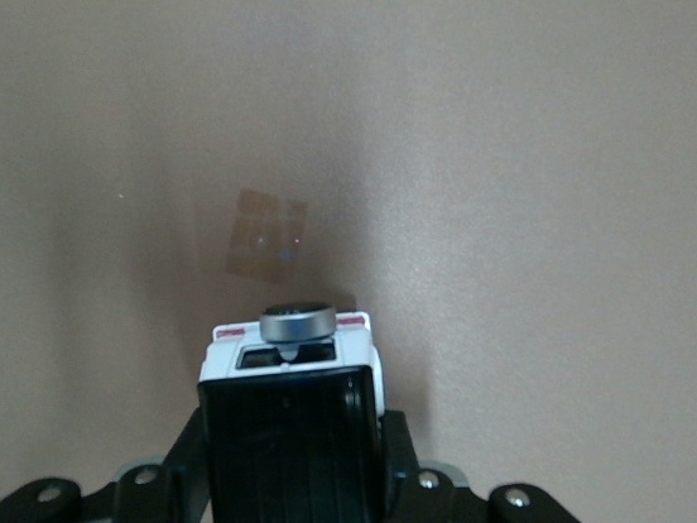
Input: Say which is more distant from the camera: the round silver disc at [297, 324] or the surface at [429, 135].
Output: The surface at [429, 135]
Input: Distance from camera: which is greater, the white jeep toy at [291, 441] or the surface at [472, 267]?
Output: The surface at [472, 267]
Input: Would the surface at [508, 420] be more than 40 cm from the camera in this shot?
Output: No
